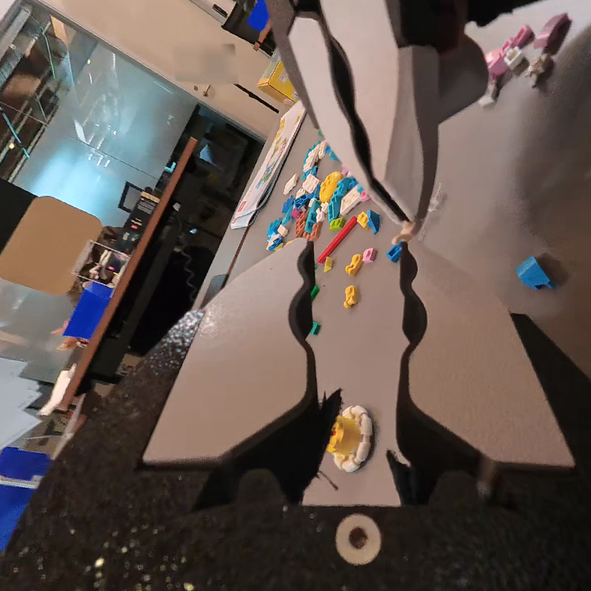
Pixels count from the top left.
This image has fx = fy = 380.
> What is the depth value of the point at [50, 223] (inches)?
around 63.3 in
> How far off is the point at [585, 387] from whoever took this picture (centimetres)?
around 6.8 cm
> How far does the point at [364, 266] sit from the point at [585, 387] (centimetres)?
around 17.3 cm
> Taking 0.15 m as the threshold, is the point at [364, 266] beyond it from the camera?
yes
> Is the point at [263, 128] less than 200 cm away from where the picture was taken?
no
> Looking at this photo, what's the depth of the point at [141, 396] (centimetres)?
around 7.9 cm
